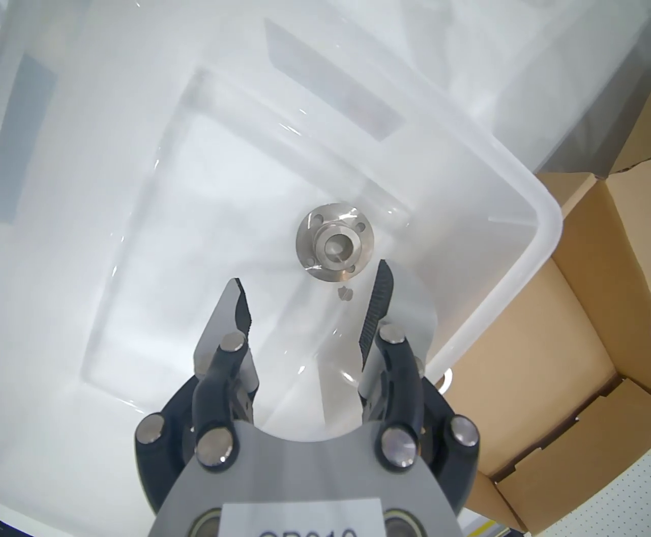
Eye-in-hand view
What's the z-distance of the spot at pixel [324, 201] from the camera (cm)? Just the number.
17.8
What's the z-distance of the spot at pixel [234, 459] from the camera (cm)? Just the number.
5.3
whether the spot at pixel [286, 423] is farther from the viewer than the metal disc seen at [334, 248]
Yes.
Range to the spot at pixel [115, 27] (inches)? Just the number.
5.2
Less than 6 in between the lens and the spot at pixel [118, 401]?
No.
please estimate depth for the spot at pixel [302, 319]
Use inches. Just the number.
8.2
